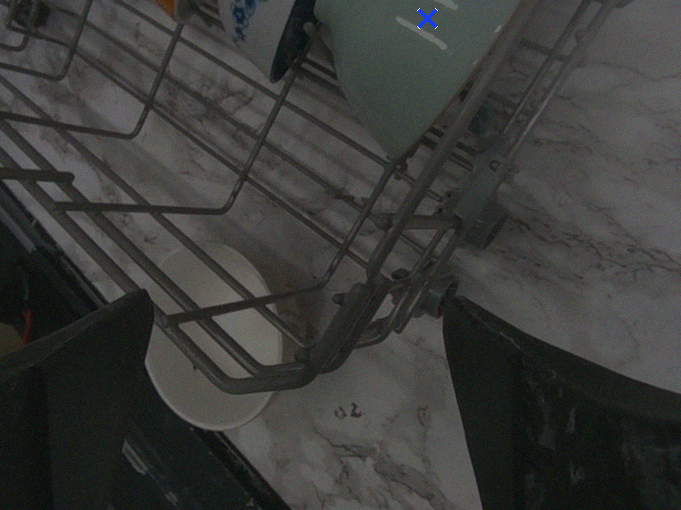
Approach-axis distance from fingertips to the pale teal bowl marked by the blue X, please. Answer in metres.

About 0.090 m.

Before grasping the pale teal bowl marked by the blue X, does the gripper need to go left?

No.

